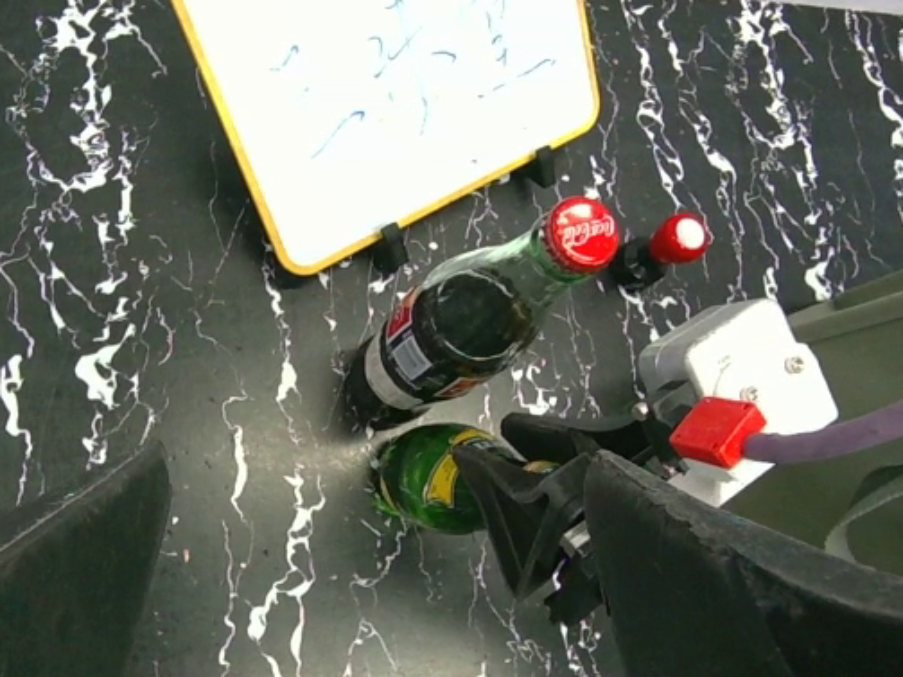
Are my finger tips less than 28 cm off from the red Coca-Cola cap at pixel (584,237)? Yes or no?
Yes
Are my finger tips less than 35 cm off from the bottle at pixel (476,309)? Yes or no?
Yes
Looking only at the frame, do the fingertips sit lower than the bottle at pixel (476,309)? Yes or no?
Yes
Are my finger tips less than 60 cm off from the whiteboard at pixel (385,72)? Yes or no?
Yes
